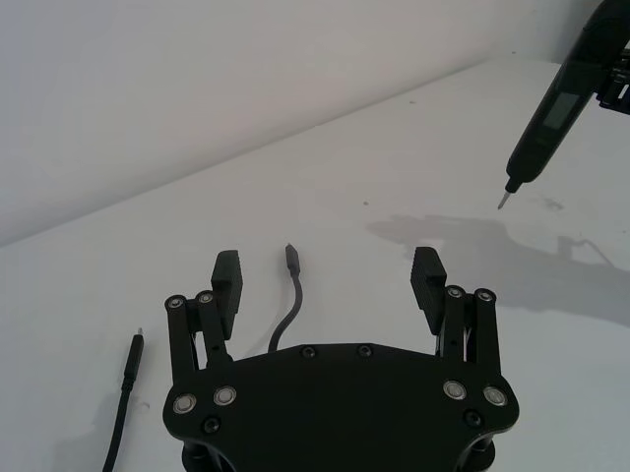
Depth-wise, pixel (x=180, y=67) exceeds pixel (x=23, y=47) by 8.5 cm.
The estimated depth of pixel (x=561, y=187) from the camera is 39.4 cm.
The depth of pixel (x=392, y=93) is 62.2 cm.
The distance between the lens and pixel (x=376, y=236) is 34.4 cm.
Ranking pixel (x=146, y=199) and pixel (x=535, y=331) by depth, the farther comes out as pixel (x=146, y=199).
